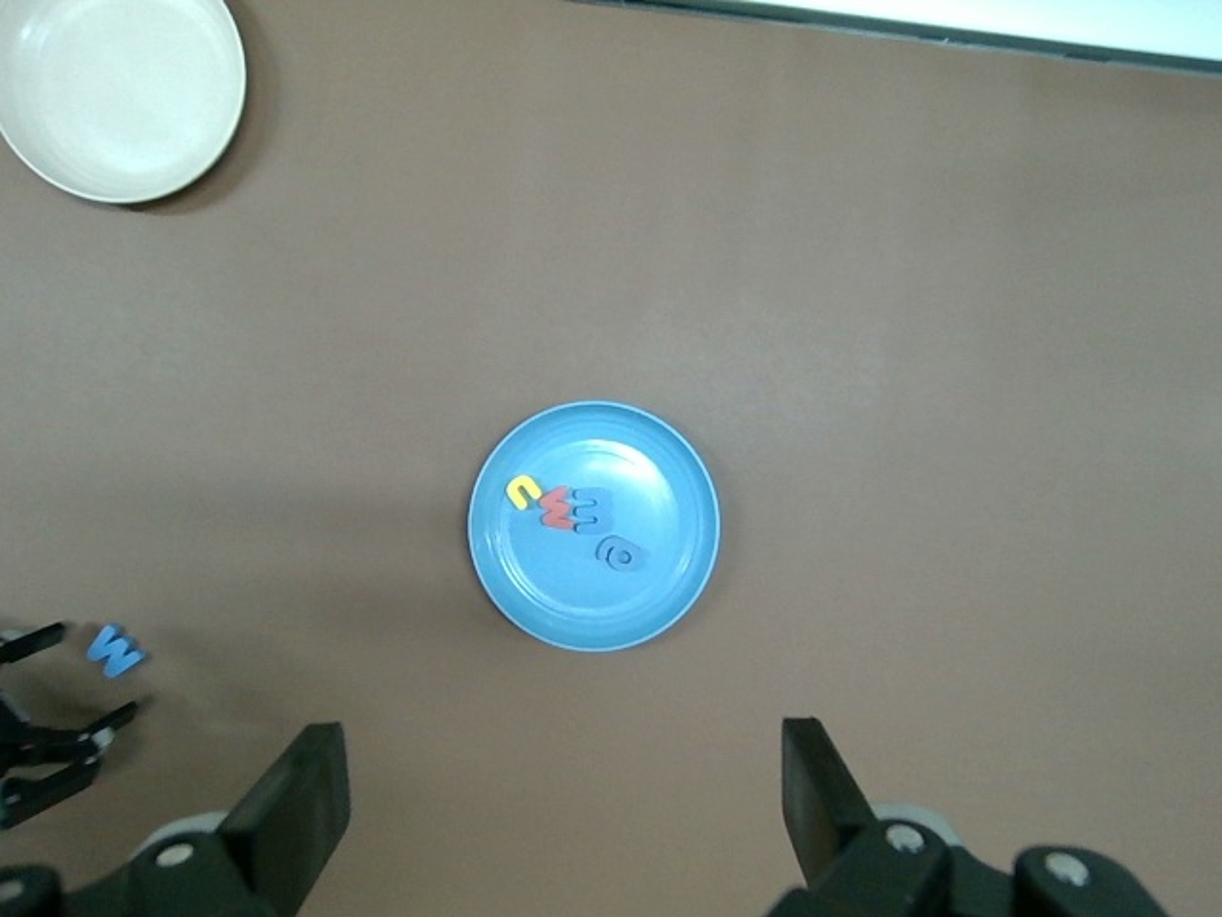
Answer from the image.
If you kept only the pixel columns with index below width / 2, would the part of the cream-white plate near (119, 88) still be visible?
yes
Which side edge of the image, left or right, would the cream-white plate near (119, 88) reach first if pushed sideways along the shortest route out?
left
